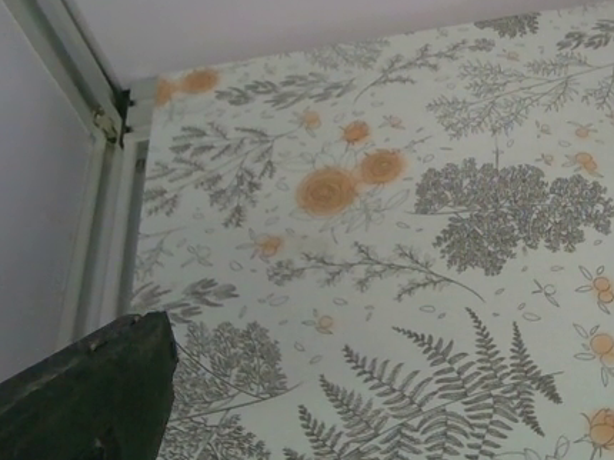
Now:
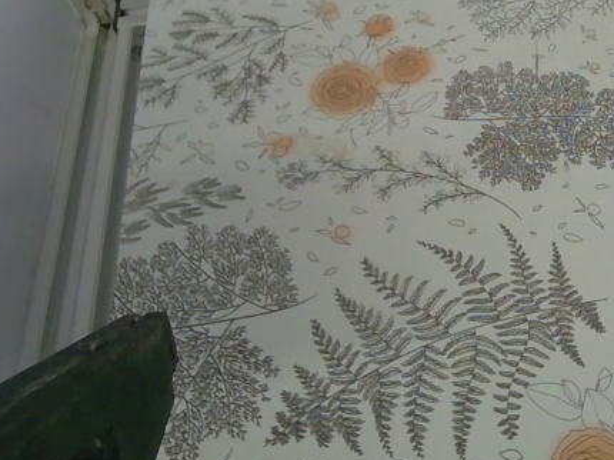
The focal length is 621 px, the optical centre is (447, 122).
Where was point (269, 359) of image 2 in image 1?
[261, 443]
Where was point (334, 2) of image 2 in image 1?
[316, 111]
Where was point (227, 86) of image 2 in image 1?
[222, 193]
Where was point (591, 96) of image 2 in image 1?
[546, 185]
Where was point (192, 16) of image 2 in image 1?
[190, 131]
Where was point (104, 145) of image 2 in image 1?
[112, 252]
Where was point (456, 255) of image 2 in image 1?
[427, 338]
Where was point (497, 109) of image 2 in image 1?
[462, 202]
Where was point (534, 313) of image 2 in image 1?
[498, 388]
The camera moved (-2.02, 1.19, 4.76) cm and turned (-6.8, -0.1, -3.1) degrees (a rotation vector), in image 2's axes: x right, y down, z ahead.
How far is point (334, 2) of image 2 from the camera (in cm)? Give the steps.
In image 1: (316, 111)
Lens distortion: small
Corrected for the turn = (316, 111) rotated by (6.8, 0.1, 3.1) degrees = (319, 30)
Parallax in y = 30 - 2 = 28 px
Pixels from centre = 30 - 122 = -92 px
Depth = (focal length × move down - pixels from centre × move ahead) / parallax = (621 × 1.19 - (-92) × 4.76) / 28 = (738.99 - (-437.92)) / 28 = 1176.91 / 28 = 42.0 cm
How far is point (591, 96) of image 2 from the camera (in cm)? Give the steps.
In image 1: (546, 185)
Lens distortion: small
Corrected for the turn = (546, 185) rotated by (6.8, 0.1, 3.1) degrees = (545, 116)
Parallax in x = 545 - 591 = -46 px
Pixels from centre = 545 - 447 = 98 px
Depth = (focal length × move right - pixels from centre × move ahead) / parallax = (621 × (-2.02) - 98 × 4.76) / (-46) = (-1254.42 - 466.48) / (-46) = -1720.9 / (-46) = 37.4 cm
